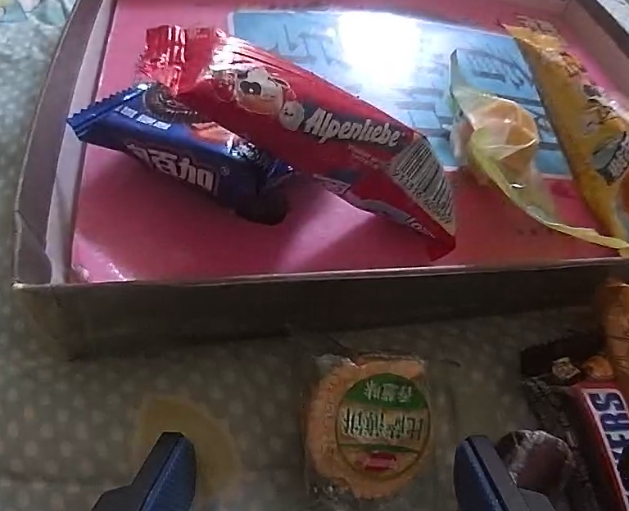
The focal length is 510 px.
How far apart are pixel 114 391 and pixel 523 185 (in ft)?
0.487

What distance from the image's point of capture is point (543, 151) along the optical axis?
0.208 meters

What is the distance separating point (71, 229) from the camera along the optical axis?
0.142 m

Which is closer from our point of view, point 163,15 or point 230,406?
point 230,406

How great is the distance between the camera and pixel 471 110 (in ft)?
0.567

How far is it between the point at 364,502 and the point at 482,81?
0.655 feet

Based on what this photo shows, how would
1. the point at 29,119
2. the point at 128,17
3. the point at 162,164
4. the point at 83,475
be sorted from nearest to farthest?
the point at 83,475 < the point at 162,164 < the point at 29,119 < the point at 128,17

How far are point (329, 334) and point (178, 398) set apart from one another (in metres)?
0.046

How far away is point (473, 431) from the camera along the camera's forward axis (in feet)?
0.447

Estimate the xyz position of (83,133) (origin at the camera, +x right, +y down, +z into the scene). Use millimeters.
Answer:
(-73, -40, 146)

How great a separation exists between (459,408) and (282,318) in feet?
0.194

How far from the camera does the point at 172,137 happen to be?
0.467 feet

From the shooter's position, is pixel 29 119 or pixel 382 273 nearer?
pixel 382 273

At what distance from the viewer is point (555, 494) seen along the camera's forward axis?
11.2 centimetres

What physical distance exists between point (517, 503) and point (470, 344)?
0.235 feet

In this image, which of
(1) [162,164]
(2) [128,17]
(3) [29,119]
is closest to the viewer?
(1) [162,164]

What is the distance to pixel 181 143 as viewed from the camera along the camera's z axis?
14.1 centimetres

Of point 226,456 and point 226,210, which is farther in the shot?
point 226,210

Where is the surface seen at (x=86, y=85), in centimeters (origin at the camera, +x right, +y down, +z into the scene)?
(-8.9, -6.8, 17.7)

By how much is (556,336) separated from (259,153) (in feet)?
0.374

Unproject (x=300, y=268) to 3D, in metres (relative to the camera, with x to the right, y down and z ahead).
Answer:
(-0.004, 0.004, 0.152)

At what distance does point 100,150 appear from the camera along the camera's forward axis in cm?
16.3

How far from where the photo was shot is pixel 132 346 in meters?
0.129
